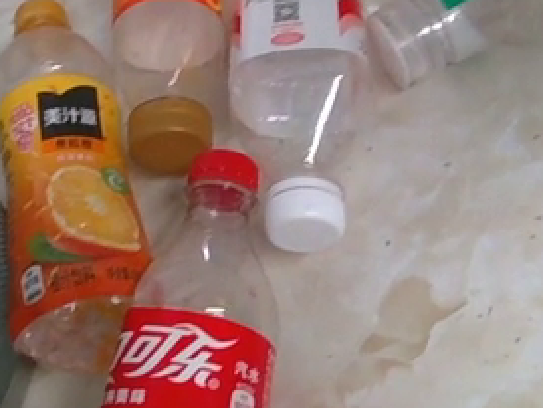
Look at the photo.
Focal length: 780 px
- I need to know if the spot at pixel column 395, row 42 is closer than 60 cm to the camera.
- yep
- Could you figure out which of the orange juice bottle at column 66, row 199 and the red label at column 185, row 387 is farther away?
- the orange juice bottle
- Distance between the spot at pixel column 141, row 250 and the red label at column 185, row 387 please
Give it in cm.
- 7.4 cm
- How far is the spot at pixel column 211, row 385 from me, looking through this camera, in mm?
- 261 mm
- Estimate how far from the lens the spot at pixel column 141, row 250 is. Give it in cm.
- 31.6 cm
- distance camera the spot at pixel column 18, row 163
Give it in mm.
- 333 mm
